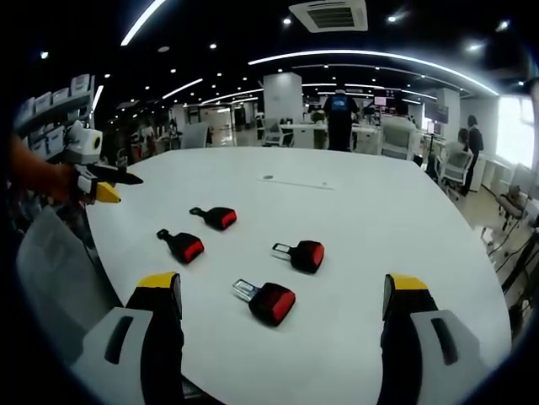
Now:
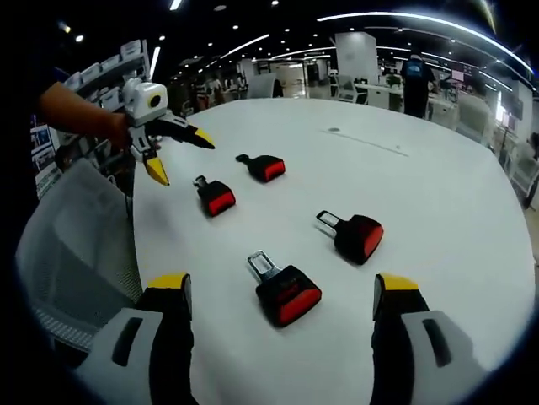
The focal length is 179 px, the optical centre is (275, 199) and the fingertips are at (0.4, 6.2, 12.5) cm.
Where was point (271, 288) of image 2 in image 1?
[260, 299]
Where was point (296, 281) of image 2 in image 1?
[276, 290]
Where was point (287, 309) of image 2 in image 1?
[277, 310]
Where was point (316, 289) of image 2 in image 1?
[291, 293]
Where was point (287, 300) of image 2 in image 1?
[274, 304]
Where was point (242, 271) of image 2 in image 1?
[229, 296]
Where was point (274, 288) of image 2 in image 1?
[263, 298]
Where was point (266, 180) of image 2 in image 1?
[223, 228]
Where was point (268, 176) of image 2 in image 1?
[224, 225]
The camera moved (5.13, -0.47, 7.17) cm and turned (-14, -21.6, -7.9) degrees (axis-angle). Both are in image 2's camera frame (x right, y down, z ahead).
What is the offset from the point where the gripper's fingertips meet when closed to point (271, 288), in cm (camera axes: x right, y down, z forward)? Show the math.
Same point in image 1: (260, 299)
Lens distortion: too large to triangulate
Depth by eye ≈ 15.0 cm
Right of the camera ≈ -0.3 cm
Down from the camera ≈ 8.2 cm
Offset = (right, down, depth) - fingertips = (-0.3, 8.2, 15.0) - (0.4, 6.2, 12.5) = (-0.7, 2.0, 2.5) cm
Would closing now pinch that exact spot? no
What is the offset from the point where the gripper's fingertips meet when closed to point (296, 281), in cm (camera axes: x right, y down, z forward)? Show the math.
Same point in image 1: (276, 290)
Lens distortion: too large to triangulate
Depth by eye ≈ 15.1 cm
Right of the camera ≈ 1.9 cm
Down from the camera ≈ 7.5 cm
Offset = (right, down, depth) - fingertips = (1.9, 7.5, 15.1) - (0.4, 6.2, 12.5) = (1.5, 1.3, 2.6) cm
Would closing now pinch that exact spot? no
